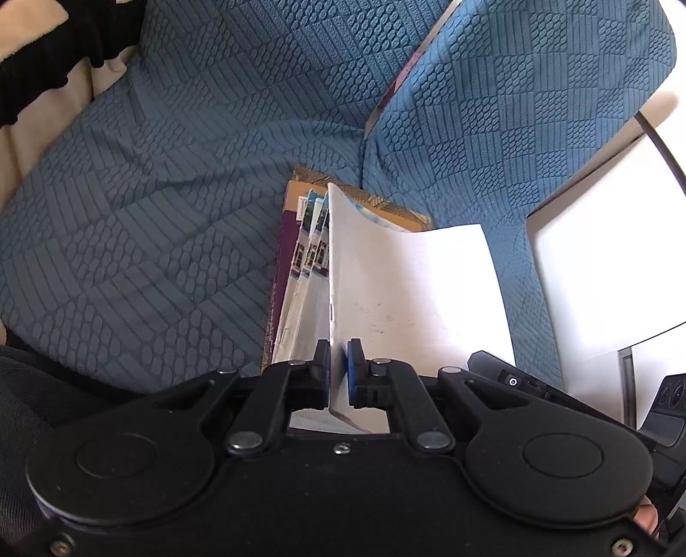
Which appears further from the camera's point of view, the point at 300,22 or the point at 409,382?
the point at 300,22

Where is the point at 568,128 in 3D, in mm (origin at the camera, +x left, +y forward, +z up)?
(-357, 385, 230)

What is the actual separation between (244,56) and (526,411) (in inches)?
17.73

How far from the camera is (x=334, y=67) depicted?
35.7 cm

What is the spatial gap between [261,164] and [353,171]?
0.119 m

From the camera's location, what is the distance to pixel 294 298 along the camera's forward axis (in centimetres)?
24.9

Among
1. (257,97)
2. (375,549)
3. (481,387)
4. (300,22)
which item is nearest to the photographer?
(375,549)

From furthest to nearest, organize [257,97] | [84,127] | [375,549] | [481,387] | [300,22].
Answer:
[257,97] > [300,22] > [84,127] > [481,387] > [375,549]

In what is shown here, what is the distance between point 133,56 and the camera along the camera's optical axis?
0.977ft

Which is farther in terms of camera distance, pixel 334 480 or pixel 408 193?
pixel 408 193

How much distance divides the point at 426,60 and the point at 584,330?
0.529 m

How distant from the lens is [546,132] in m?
0.401

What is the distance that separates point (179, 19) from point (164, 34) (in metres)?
0.030

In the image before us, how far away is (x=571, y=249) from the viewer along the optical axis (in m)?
0.542

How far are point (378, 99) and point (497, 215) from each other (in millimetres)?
294

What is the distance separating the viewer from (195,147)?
12.17 inches

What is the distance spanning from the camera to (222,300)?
0.260 metres

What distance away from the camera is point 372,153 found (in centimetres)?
41.8

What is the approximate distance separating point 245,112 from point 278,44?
99 millimetres

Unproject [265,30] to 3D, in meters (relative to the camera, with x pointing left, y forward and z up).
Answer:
(0.095, 0.311, 0.300)

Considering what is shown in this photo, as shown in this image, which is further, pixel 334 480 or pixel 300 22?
pixel 300 22

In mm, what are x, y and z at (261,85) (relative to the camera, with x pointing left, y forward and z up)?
(109, 374, 251)

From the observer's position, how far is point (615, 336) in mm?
411
